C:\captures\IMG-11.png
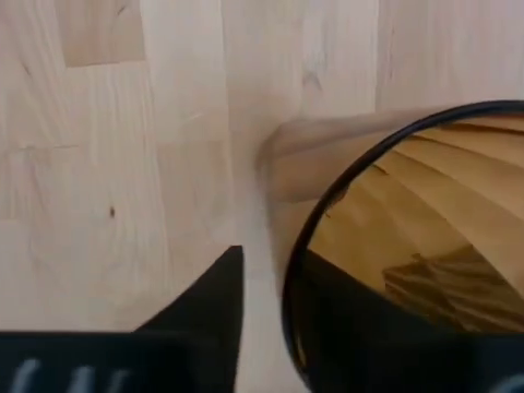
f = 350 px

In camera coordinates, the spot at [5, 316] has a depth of 234 mm.
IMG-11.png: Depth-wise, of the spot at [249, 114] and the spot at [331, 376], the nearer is the spot at [331, 376].
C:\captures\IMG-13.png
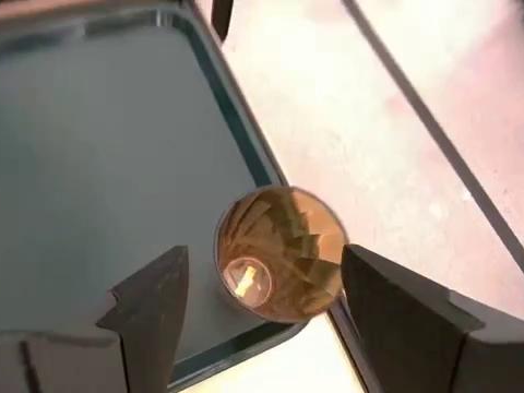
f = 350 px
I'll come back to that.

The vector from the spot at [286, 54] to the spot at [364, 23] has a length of 489 mm.
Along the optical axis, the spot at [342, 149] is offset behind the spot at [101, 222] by 1151 mm.
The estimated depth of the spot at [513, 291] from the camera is 1424 mm.
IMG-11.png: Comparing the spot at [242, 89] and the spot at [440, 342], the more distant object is the spot at [242, 89].
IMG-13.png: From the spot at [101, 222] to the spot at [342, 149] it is 1276 mm.
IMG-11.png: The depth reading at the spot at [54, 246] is 227 mm.
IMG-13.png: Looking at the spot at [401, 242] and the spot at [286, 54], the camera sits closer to the spot at [401, 242].
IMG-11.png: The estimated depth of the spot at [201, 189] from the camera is 232 mm.
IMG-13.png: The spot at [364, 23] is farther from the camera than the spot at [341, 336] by 1468 mm.
